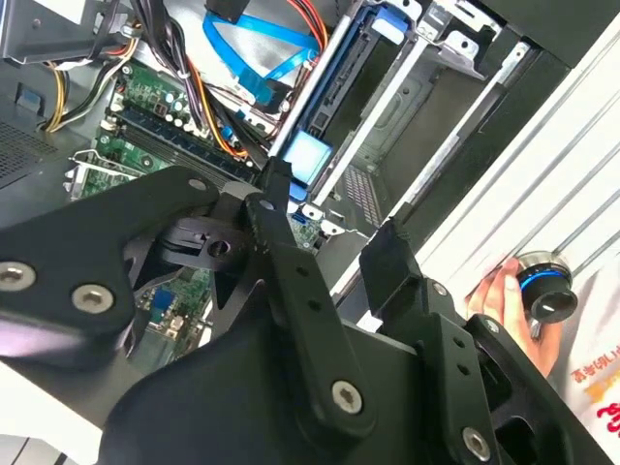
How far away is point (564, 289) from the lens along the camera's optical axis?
1.295 ft

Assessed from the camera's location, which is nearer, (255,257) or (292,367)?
(292,367)

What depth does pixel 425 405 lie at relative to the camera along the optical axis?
0.075m

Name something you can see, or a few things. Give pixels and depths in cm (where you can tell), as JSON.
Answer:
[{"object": "loose blue flat wire", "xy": [276, 31]}, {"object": "blue-ringed knob", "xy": [542, 290], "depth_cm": 39.7}]

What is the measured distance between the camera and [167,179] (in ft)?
0.324

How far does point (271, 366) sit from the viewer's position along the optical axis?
70 mm

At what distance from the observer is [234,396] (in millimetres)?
62

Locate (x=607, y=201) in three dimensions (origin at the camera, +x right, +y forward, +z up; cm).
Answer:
(31.3, 39.7, 3.0)

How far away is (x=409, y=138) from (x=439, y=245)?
14.8 centimetres

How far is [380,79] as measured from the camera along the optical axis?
0.204 m

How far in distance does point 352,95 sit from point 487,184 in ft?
0.804

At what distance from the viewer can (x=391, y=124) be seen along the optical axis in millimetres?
360

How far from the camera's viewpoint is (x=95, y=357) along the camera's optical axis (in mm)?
61

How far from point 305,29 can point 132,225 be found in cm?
30.5

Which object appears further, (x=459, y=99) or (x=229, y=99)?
(x=229, y=99)

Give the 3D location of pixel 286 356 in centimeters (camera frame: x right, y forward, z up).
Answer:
(-0.4, 7.1, -2.3)

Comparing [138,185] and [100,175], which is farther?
[100,175]

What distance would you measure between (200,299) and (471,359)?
0.404m
